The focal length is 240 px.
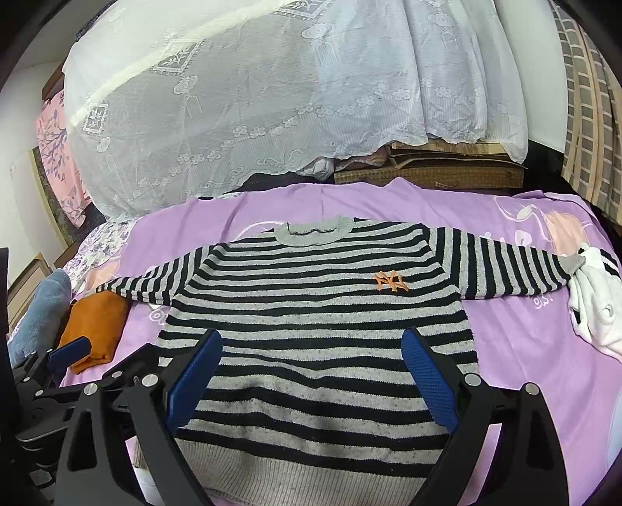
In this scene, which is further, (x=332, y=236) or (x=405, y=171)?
(x=405, y=171)

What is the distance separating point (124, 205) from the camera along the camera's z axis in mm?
778

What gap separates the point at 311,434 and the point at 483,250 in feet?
1.202

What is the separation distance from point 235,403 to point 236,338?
0.094 m

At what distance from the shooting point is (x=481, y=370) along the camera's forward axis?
187 mm

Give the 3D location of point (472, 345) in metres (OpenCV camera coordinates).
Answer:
(0.167, 0.085, 0.200)

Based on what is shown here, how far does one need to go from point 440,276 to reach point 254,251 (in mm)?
323

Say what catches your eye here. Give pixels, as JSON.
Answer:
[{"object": "white garment", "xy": [595, 300]}]

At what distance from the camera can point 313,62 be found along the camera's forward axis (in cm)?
50.3

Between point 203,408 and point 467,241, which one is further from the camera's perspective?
point 467,241

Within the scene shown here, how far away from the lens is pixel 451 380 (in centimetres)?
6.9

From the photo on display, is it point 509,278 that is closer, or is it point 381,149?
point 509,278

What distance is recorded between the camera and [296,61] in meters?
0.506

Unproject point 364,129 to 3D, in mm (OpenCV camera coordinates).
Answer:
(148, -384, 592)

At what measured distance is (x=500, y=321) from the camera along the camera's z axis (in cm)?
22.4

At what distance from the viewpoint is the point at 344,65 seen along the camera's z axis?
0.491 m

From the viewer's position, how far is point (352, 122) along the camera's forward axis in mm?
587

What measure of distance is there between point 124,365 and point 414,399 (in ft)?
0.768
